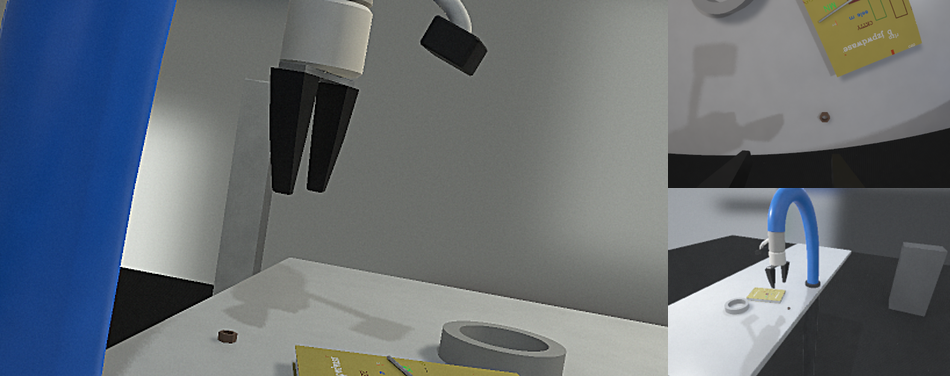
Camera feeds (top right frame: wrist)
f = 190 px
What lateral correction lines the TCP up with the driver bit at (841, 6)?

right: 0.048 m

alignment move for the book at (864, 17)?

right: 0.074 m; up: 0.106 m

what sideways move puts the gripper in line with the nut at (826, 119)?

right: 0.031 m

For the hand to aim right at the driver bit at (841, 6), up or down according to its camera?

up

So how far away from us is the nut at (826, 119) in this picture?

about 0.267 m

